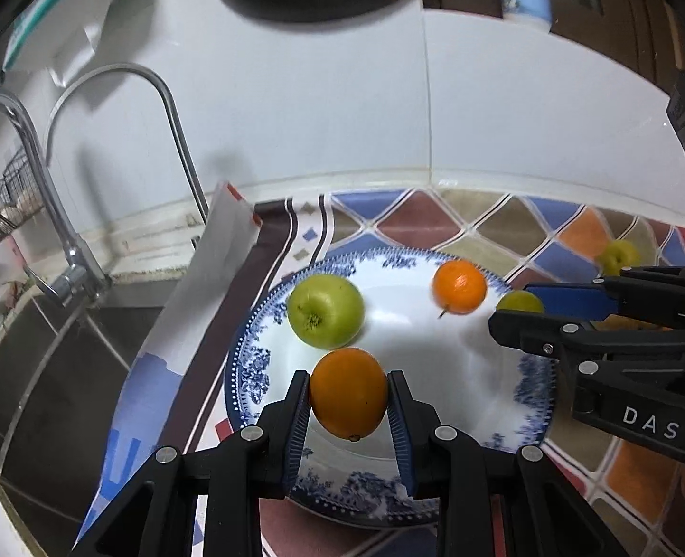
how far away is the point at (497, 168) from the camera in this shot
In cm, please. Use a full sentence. From where the picture was taken, the point at (497, 168) is about 28 centimetres away.
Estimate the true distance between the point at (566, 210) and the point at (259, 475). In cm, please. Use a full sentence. Measured in 3D, the distance from the point at (566, 210) to the point at (259, 475) is 37 centimetres.
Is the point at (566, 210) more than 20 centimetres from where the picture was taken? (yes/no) yes
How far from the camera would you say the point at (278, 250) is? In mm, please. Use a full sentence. Measured from the camera, the point at (278, 250) is 310 millimetres away.
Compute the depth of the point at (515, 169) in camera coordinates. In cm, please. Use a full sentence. The depth of the point at (515, 169) is 28 centimetres.
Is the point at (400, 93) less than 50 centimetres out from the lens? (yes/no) yes
